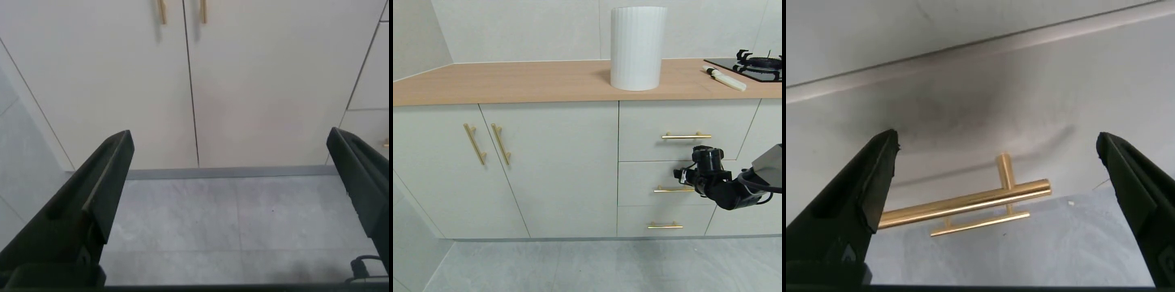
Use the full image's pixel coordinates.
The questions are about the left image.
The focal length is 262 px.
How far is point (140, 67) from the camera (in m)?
0.613
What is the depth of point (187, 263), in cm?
75.7
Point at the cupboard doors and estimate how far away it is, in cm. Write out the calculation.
Pixel: (279, 73)
Endpoints: (193, 83), (354, 83)
Size in pixels = 354 - 193 = 161 px
Real size ≈ 41.1 cm
Distance = focal length × real size / size in pixels = 262 × 41.1 / 161 = 66.9 cm
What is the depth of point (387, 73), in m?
0.641
